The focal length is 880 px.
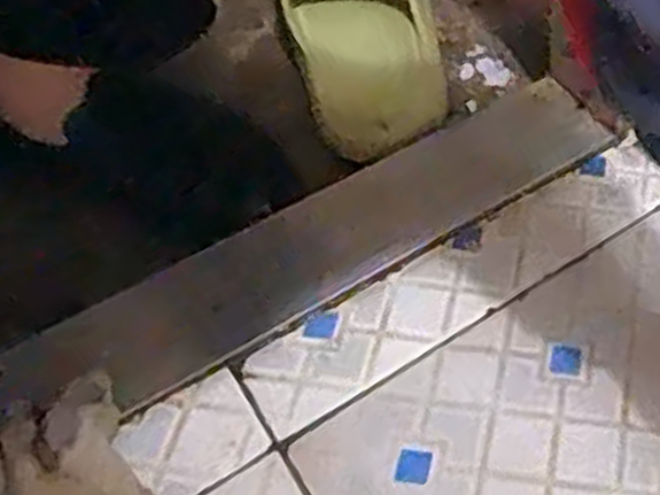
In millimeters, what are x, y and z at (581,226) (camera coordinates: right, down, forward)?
(158, -12, 539)

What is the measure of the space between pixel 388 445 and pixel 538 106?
28.9 cm

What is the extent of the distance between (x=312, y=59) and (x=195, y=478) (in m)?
0.322

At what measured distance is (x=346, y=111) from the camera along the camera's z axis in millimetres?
657

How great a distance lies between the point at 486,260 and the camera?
0.536 m

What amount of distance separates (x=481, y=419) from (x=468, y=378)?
2.5cm

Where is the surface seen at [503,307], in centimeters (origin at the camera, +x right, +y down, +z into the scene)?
(10.2, 3.6, 51.6)

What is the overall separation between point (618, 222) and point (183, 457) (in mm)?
278

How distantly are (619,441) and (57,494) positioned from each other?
10.37 inches

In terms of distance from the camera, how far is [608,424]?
0.461 metres

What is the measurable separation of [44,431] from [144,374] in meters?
0.116

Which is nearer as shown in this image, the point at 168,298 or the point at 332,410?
the point at 332,410

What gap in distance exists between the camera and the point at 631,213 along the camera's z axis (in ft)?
1.762

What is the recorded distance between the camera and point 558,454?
0.459 meters

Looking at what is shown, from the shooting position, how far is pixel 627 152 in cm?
56.2

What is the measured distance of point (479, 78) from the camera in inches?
26.42

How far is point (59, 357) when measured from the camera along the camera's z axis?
57.9 centimetres

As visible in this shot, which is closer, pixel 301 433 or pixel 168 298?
pixel 301 433

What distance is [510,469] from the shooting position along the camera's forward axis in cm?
46.1

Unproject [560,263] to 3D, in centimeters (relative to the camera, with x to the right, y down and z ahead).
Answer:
(14.1, 1.1, 52.8)
